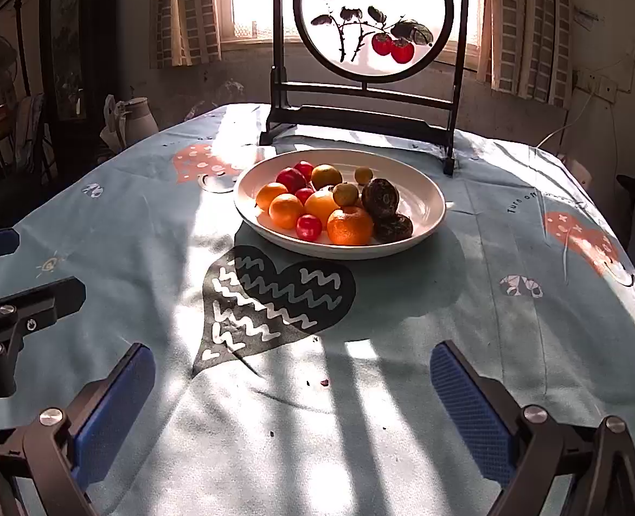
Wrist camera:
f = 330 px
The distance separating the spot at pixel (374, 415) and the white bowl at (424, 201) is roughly 0.290 m.
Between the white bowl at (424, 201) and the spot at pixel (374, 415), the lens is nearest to the spot at pixel (374, 415).
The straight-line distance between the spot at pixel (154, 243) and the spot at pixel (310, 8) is 0.516 m.
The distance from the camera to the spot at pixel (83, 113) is 1.284 m.
